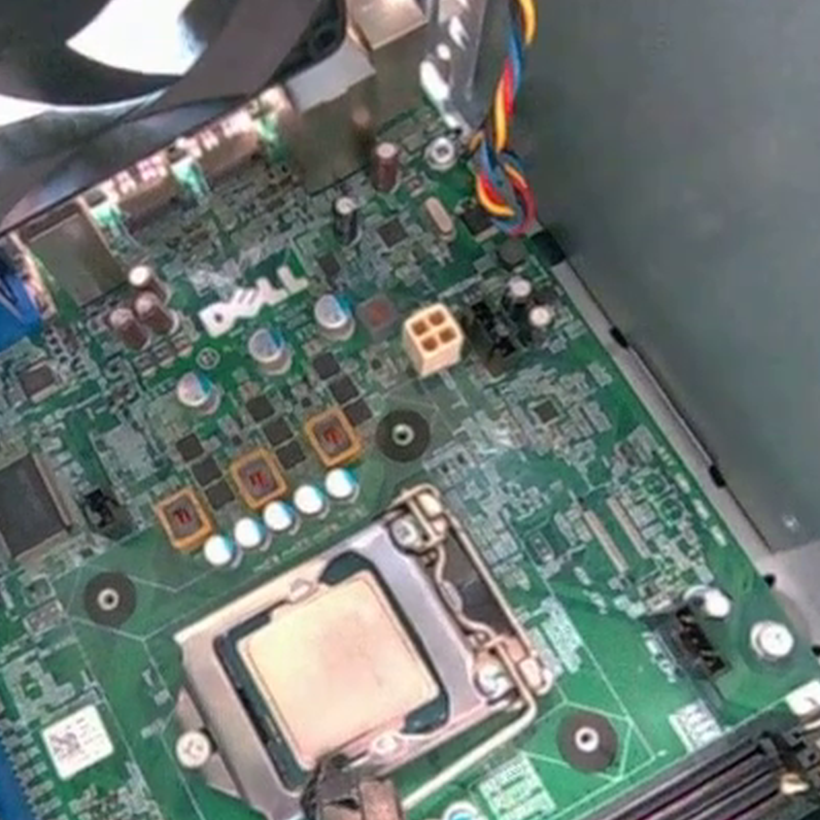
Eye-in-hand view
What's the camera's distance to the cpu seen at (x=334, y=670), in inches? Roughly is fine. approx. 7in
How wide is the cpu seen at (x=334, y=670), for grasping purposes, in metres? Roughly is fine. approx. 0.03m
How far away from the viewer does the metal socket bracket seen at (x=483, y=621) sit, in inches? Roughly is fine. approx. 7in
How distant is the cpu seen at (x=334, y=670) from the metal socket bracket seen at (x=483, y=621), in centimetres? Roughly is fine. approx. 3cm
